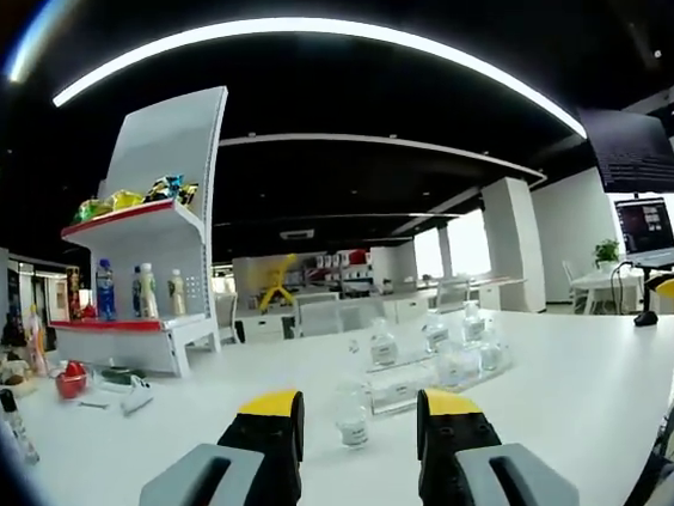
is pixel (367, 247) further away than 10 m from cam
No
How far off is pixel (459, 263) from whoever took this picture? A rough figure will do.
The camera is 5.3 m from pixel (459, 263).
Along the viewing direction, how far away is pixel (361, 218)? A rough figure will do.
The depth is 5.8 m.
